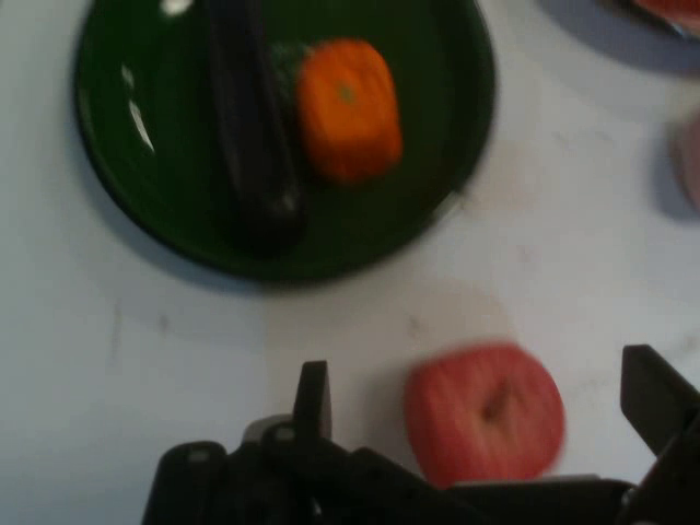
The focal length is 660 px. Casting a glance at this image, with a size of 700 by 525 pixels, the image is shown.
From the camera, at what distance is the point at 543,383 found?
0.292 meters

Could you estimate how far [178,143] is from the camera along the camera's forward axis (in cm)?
36.5

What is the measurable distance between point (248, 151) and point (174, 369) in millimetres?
118

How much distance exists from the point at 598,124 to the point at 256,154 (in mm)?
202

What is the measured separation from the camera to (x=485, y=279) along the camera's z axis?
360 millimetres

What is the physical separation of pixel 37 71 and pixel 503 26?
26.9 centimetres

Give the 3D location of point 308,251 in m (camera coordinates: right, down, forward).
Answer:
(-0.022, -0.006, 0.345)

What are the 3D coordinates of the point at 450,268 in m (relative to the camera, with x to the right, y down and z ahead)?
(0.054, 0.004, 0.361)

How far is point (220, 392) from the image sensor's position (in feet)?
1.110

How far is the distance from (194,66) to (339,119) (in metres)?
0.101

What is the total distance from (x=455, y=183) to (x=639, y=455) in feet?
0.552

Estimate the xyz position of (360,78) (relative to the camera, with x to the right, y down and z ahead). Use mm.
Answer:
(5, -94, 339)

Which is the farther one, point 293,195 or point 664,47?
point 664,47

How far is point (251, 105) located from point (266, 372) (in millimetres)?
135

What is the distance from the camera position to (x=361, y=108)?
0.335 metres

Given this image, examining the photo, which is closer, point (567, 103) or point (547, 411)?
point (547, 411)

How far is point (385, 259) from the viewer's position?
1.117 ft

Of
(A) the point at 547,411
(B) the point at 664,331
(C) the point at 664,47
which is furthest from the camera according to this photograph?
(C) the point at 664,47

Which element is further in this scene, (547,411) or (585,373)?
(585,373)

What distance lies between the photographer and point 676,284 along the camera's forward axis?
1.198 feet

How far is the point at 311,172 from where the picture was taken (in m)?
0.365

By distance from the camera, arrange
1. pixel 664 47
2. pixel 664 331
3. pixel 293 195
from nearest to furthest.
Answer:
pixel 293 195 → pixel 664 331 → pixel 664 47

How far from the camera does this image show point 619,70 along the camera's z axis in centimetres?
39.4
